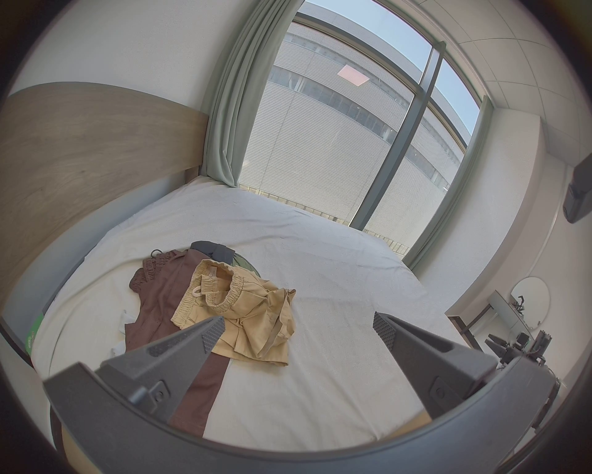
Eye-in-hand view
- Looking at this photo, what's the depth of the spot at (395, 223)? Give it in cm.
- 170 cm.
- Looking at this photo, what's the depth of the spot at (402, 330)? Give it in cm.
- 6 cm.
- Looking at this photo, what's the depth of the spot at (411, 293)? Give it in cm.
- 89 cm.
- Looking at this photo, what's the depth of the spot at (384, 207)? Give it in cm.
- 158 cm.
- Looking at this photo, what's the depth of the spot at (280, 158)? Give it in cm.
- 129 cm.
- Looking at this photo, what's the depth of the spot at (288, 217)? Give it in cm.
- 112 cm.
